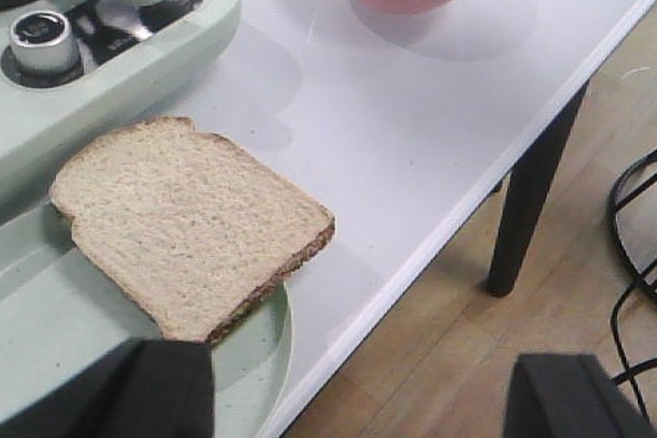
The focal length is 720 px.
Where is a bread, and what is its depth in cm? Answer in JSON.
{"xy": [185, 219], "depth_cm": 39.9}
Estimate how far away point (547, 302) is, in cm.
133.9
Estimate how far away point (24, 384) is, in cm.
36.0
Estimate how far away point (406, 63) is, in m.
0.523
